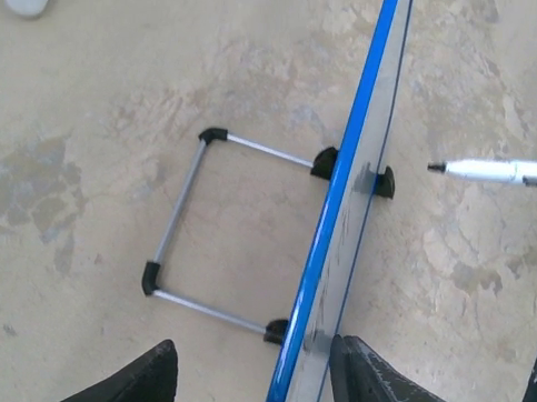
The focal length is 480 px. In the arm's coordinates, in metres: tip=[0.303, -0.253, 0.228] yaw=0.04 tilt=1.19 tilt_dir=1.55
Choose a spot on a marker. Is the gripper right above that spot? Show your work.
Marker: at (527, 173)
Where the gripper would land: (233, 399)
Offset right in the picture ≈ 0.107 m
Offset up in the picture ≈ 0.074 m
Picture right, in the arm's axes = (cos(yaw), sin(yaw)) = (cos(0.04), sin(0.04)) = (0.999, 0.040)
Picture up, in the arm's axes = (-sin(yaw), cos(yaw)) = (-0.040, 0.999)
Move = offset right × picture right + offset up × picture up = 0.107 × (0.999, 0.040) + 0.074 × (-0.040, 0.999) = (0.104, 0.078) m
Target = tip + move = (0.303, -0.253) + (0.104, 0.078) = (0.407, -0.175) m
Distance to move = √(0.104² + 0.078²) = 0.130 m
Lined up (within 0.02 m)? 0.130 ≥ 0.02, so no
